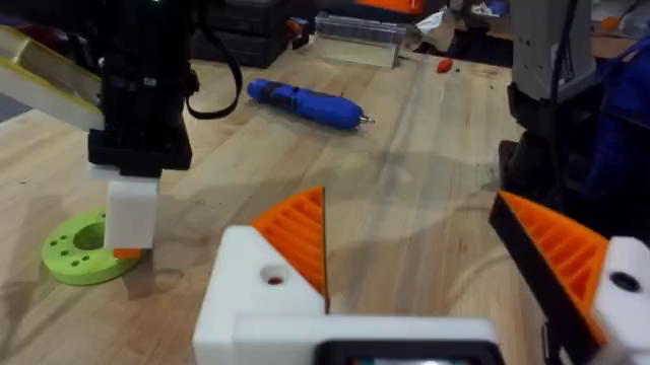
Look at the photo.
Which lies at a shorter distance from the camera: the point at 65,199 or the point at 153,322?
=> It's the point at 153,322.
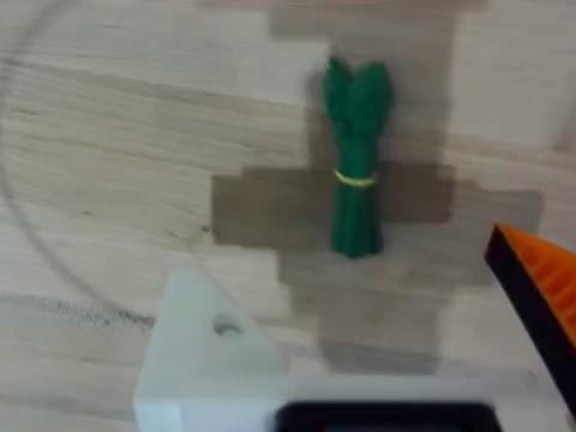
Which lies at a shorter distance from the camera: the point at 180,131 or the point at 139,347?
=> It's the point at 180,131.
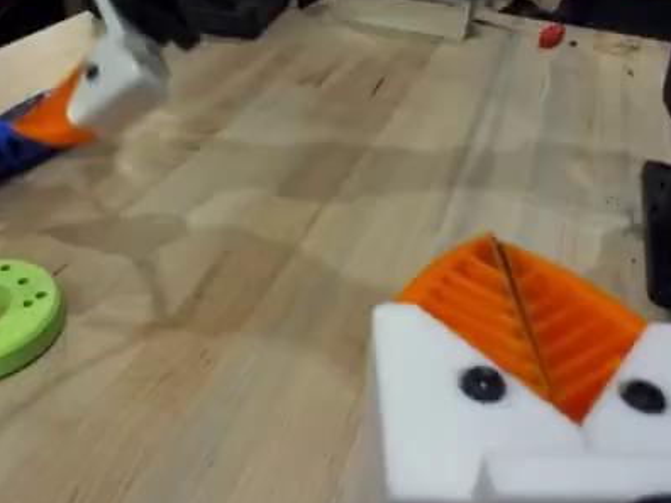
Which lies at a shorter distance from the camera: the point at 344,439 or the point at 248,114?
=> It's the point at 344,439.
